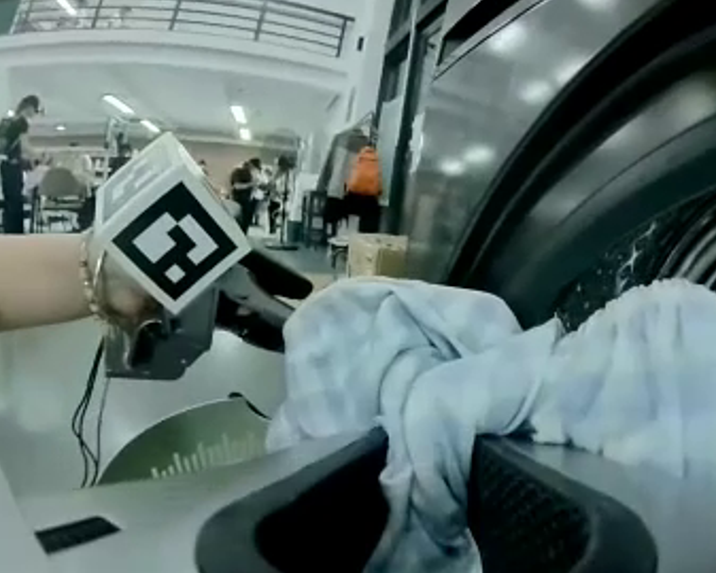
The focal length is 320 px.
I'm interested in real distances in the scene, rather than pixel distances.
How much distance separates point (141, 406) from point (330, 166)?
3110 millimetres

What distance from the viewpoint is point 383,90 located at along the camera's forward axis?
3.71 meters

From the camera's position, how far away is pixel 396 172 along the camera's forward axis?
10.202 feet

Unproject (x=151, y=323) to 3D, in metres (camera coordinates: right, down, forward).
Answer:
(-0.145, 0.026, 0.215)

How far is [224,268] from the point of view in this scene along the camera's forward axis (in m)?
0.20

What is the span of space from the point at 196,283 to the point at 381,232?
11.000 feet

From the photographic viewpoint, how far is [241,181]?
5.31 m

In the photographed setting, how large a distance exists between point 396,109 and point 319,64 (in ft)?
6.55

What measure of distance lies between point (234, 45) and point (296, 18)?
1.03 m

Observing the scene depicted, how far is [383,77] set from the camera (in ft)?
12.10

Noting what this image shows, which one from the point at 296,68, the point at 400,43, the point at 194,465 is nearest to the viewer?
the point at 194,465

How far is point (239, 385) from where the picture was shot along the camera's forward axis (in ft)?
3.49

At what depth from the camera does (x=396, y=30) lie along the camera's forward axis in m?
3.35

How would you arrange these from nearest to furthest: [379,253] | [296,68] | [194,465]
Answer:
1. [194,465]
2. [379,253]
3. [296,68]

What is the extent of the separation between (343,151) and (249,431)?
3.29 meters

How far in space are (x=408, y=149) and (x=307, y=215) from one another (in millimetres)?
1896

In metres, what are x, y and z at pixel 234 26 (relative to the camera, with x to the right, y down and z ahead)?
(-1.955, -3.676, 3.854)

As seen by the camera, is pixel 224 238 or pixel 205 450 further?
pixel 205 450

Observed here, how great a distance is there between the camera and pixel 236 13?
12.597 ft

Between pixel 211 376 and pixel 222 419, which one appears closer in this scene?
pixel 222 419

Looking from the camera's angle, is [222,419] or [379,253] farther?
[379,253]

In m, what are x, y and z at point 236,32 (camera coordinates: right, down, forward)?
(-1.933, -3.620, 3.934)

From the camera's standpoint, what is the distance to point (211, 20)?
377.1 centimetres
